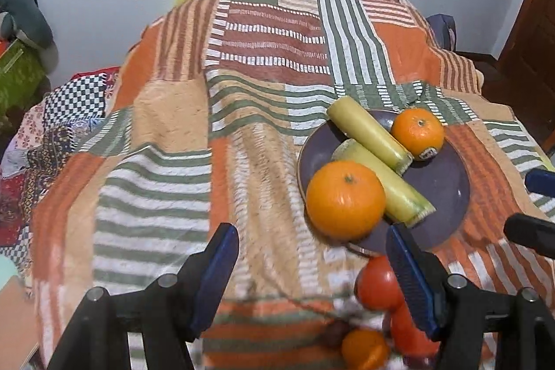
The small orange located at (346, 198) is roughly 6.5 cm across.
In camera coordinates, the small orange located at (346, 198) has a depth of 20.2 cm.
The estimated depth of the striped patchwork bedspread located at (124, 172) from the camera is 23.0 cm.
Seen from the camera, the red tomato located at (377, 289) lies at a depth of 17.9 cm.
